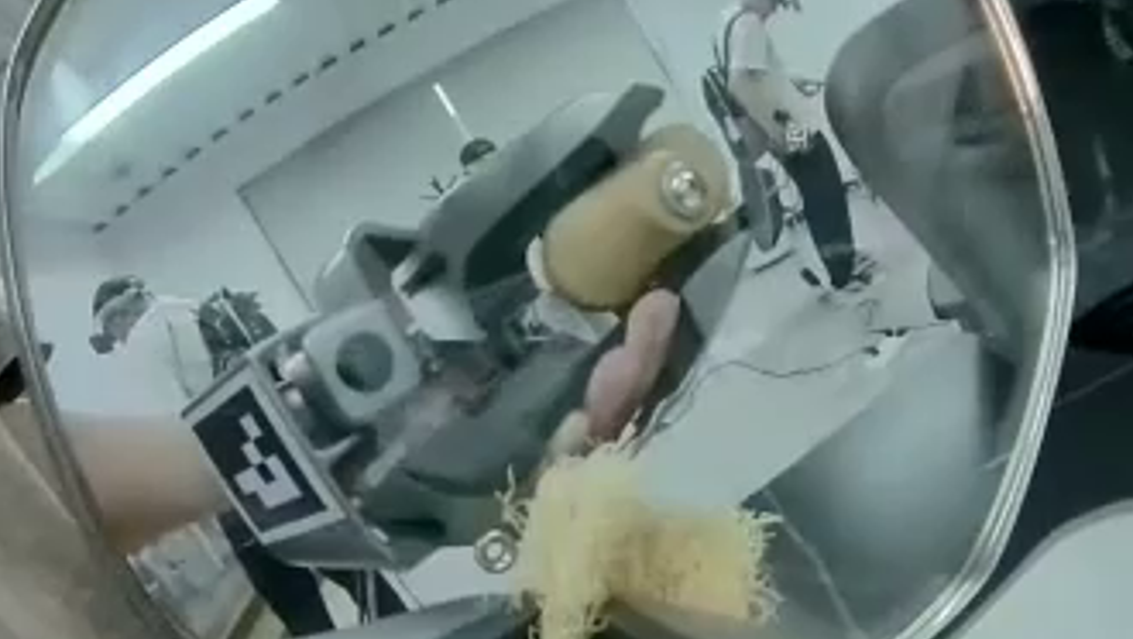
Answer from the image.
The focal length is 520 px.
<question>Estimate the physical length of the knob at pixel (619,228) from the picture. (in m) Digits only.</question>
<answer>0.06</answer>
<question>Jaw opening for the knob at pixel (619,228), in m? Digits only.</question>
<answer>0.03</answer>
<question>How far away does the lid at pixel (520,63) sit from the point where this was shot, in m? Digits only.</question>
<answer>3.90</answer>
